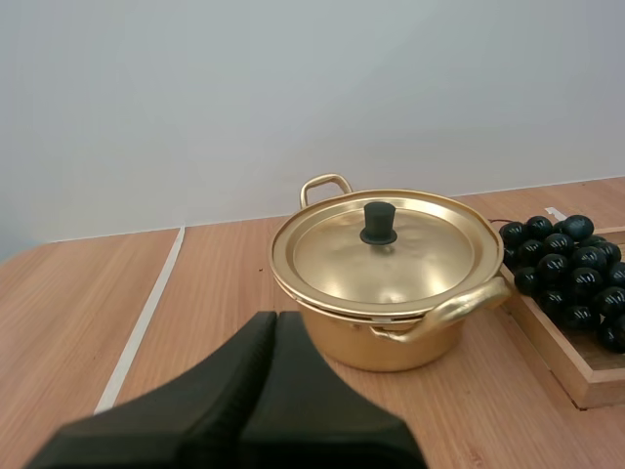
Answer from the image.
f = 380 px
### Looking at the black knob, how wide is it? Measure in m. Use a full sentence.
The black knob has a width of 0.020 m.

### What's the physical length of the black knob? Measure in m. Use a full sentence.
The overall length of the black knob works out to 0.032 m.

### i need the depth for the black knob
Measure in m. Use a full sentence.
The black knob sits 0.271 m from the camera.

